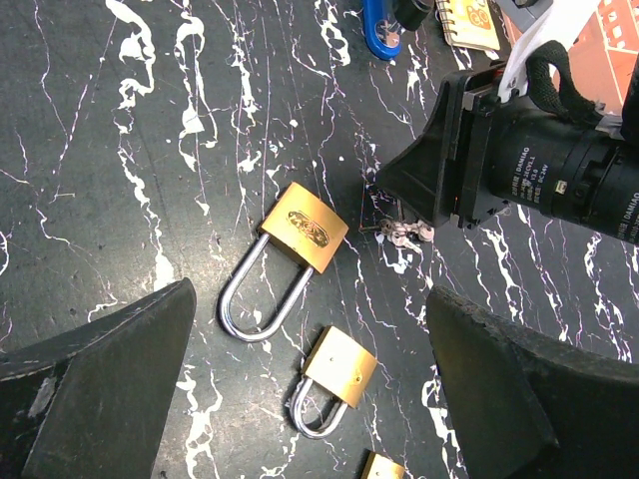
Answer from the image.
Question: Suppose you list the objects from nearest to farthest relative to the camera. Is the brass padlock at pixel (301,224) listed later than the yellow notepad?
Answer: No.

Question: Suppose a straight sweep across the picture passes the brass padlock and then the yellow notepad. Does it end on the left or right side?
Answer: Right.

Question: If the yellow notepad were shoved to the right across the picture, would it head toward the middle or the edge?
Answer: The edge.

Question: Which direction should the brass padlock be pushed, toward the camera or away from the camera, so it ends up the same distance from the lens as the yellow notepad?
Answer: Away from the camera.

